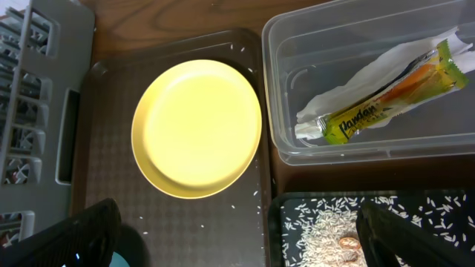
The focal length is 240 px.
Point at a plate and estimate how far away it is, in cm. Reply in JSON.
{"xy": [197, 123], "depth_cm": 33.3}
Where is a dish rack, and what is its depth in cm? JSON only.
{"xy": [47, 32], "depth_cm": 36.3}
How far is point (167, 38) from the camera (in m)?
0.384
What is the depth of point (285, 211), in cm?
28.2
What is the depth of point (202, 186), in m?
0.312
